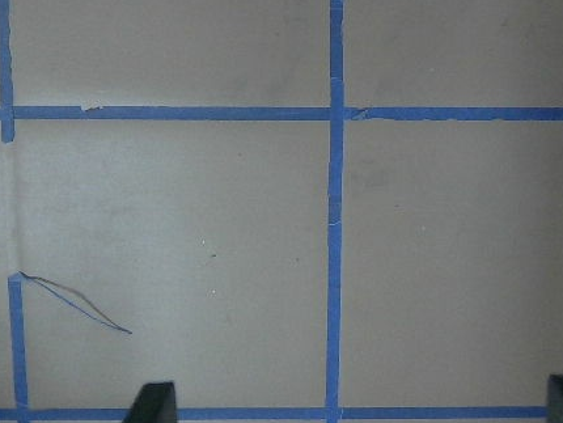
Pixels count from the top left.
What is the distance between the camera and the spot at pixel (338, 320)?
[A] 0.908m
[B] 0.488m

B

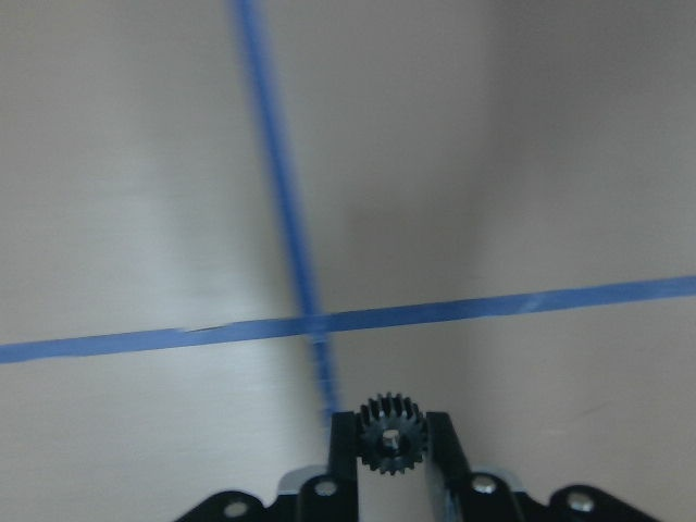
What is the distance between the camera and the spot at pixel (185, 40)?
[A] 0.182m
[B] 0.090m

A

